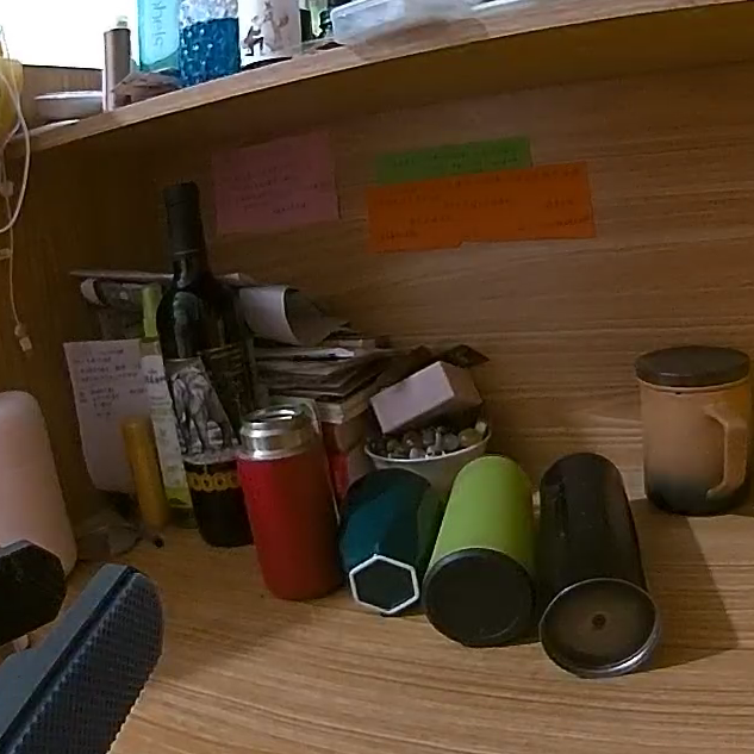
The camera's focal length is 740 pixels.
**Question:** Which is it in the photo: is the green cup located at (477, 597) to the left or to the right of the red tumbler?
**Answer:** Right.

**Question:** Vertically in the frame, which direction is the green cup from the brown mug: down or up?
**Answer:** Down.

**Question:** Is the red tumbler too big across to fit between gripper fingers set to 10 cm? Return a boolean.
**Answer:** False

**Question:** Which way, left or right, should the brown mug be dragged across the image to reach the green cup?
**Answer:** Left.

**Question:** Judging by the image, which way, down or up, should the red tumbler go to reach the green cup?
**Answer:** Down.

